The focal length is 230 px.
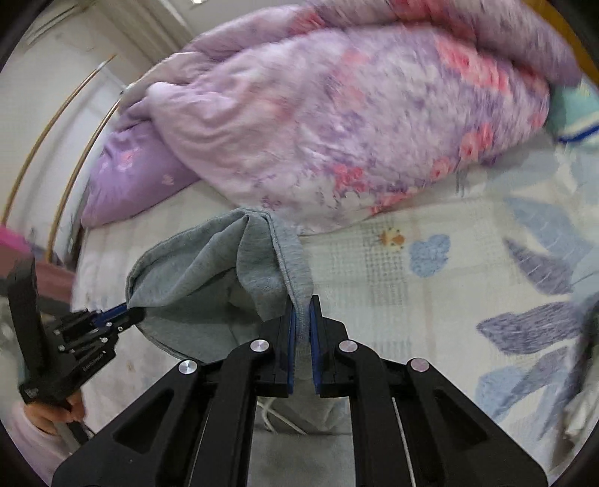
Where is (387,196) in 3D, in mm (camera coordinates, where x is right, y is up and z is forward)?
(123, 67, 302)

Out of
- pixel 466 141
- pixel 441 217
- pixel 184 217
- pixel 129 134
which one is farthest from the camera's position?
pixel 129 134

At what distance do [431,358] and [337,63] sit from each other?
1.532 feet

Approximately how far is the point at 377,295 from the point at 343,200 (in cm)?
14.0

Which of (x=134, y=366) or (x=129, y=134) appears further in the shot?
(x=129, y=134)

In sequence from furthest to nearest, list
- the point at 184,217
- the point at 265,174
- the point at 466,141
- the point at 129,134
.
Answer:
the point at 129,134
the point at 184,217
the point at 265,174
the point at 466,141

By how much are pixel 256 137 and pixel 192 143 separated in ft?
0.505

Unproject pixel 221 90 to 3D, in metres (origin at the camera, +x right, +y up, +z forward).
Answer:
(-0.166, 0.327, 0.391)

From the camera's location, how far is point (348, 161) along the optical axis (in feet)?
0.963

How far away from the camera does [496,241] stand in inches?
10.09

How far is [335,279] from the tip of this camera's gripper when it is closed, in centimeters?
21.0

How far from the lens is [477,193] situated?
28.7 centimetres

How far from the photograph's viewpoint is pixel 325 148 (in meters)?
0.312

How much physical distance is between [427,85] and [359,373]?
1.110ft

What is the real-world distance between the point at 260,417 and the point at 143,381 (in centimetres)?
33.6

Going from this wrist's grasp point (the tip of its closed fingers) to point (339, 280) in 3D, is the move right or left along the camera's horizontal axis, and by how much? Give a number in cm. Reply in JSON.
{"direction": "right", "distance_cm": 5.7}

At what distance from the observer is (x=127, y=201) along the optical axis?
21.51 inches

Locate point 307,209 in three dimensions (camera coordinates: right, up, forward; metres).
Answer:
(0.012, 0.051, 0.343)

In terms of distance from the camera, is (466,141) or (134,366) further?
(134,366)

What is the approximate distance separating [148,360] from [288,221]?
453 millimetres

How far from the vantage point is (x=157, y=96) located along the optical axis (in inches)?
17.76

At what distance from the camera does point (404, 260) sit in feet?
1.001

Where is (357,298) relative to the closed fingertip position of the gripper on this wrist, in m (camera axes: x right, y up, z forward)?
(0.081, -0.040, 0.182)

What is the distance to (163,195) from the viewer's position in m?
0.524

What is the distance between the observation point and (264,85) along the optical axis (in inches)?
13.52

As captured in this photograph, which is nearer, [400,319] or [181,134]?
[400,319]

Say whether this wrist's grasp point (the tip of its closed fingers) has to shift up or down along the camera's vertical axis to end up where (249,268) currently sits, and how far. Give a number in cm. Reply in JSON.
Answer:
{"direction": "up", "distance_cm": 2.3}
